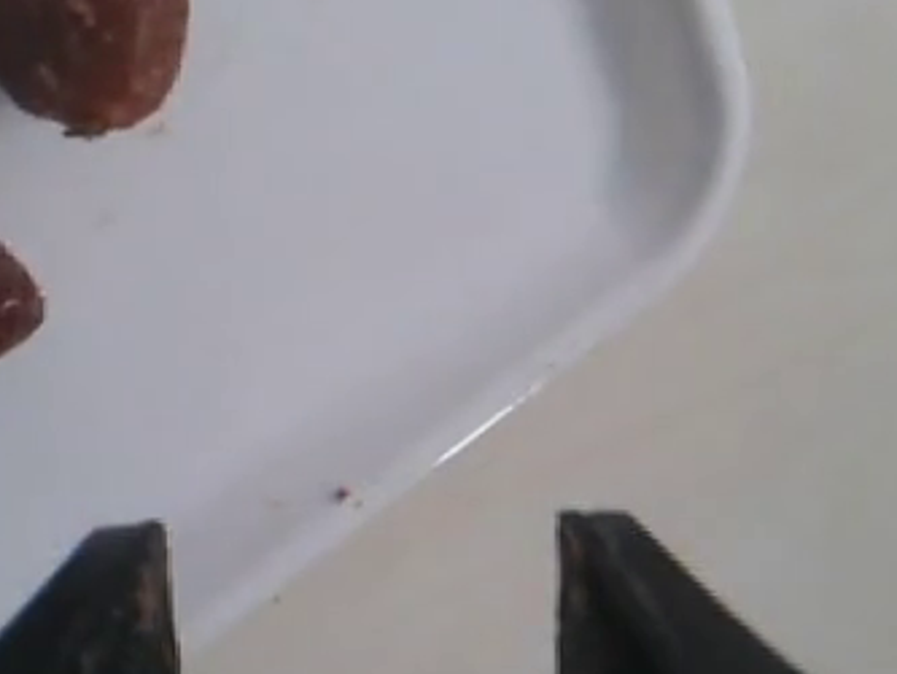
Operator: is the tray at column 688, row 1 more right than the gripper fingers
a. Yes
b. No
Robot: a
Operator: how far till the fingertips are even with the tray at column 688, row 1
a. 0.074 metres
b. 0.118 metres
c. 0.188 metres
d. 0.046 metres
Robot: b
